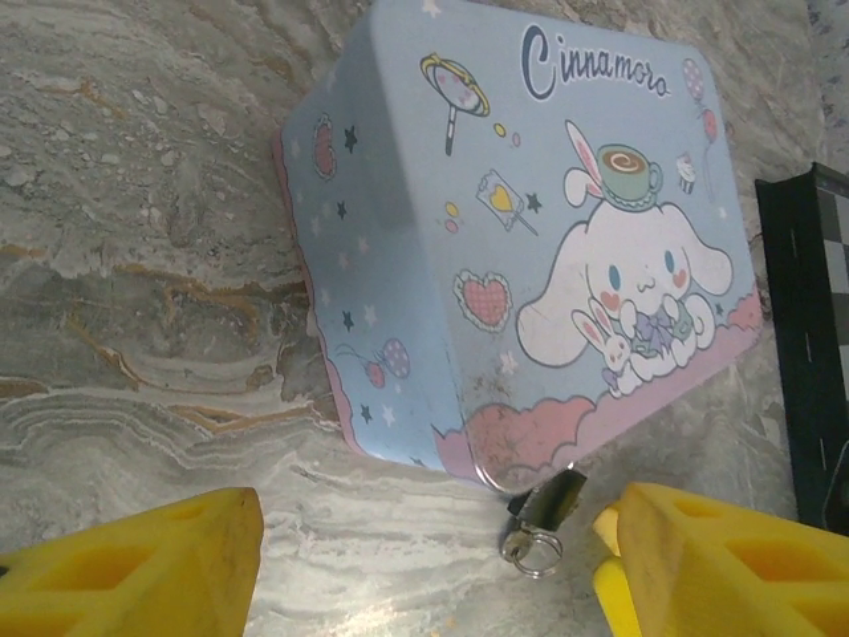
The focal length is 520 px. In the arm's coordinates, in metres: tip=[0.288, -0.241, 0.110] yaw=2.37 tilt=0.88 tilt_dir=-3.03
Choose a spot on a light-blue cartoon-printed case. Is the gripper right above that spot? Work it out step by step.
Light-blue cartoon-printed case: at (508, 179)
Spot straight below the gripper: (261, 473)
Offset right in the image ≈ 0.035 m
Offset up in the image ≈ 0.080 m
Image right, in the arm's axes = (cos(yaw), sin(yaw)) = (cos(2.37), sin(2.37)) = (-0.717, 0.697)
Image up, in the arm's axes = (-sin(yaw), cos(yaw)) = (-0.697, -0.717)
Move = offset right × image right + offset up × image up = 0.035 × (-0.717, 0.697) + 0.080 × (-0.697, -0.717) = (-0.081, -0.033) m
New position = tip + move = (0.288, -0.241) + (-0.081, -0.033) = (0.207, -0.274) m
Distance to move = √((-0.081)² + (-0.033)²) = 0.087 m
Lined up (within 0.02 m)? 0.087 ≥ 0.02, so no
